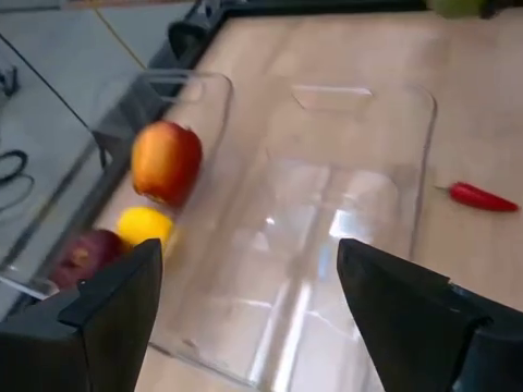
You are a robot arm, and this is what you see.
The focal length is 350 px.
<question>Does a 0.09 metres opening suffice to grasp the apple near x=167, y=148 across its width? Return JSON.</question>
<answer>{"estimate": true}</answer>
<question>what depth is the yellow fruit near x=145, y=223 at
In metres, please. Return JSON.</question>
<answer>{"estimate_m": 0.343}</answer>
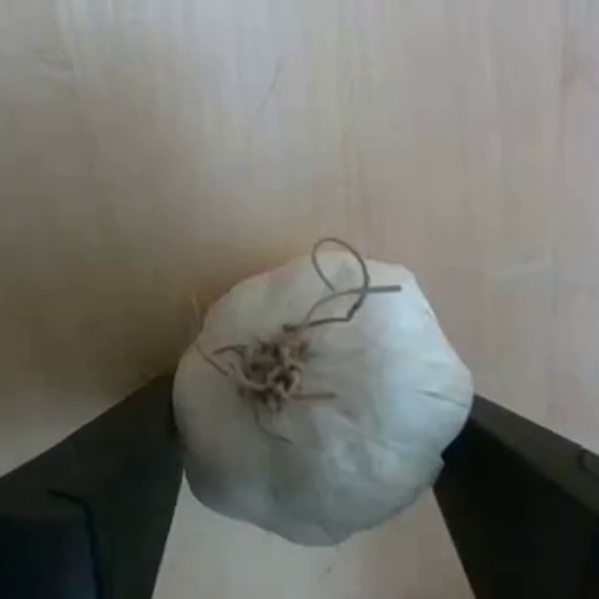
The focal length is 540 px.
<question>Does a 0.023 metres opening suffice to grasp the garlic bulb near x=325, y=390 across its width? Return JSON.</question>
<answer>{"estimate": false}</answer>
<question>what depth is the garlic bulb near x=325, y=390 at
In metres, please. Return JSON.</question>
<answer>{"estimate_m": 0.082}</answer>
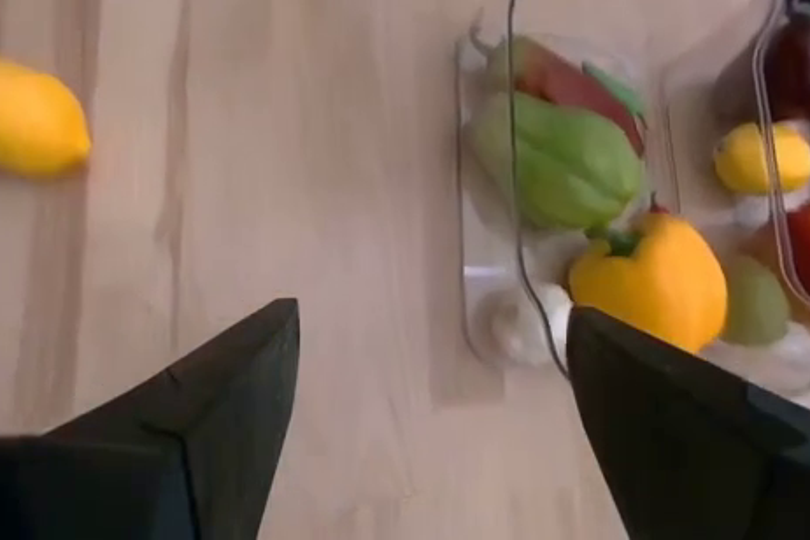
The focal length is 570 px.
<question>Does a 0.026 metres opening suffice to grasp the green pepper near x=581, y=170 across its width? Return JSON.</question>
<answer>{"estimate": false}</answer>
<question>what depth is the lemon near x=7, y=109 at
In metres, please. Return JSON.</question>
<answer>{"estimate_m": 0.250}</answer>
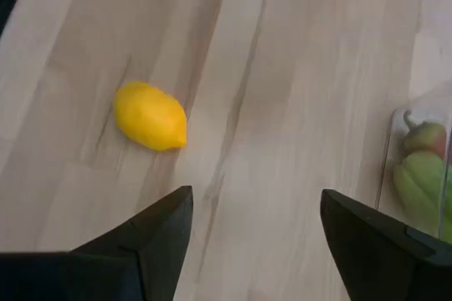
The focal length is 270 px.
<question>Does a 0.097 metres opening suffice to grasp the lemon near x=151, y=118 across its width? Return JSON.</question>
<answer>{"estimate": true}</answer>
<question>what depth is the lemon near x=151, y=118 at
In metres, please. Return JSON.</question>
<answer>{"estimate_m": 0.215}</answer>
